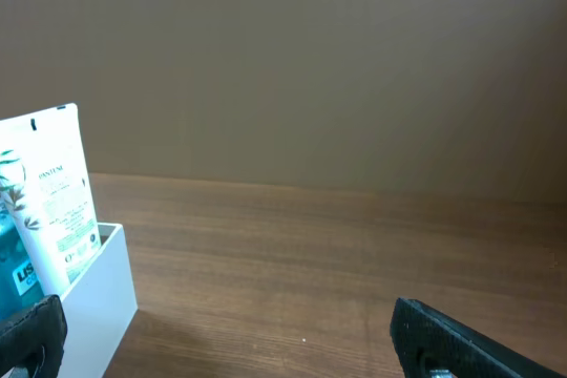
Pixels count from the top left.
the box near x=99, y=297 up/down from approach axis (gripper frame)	4.8 in down
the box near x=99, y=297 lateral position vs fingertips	4.4 in to the left
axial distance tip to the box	5.4 in
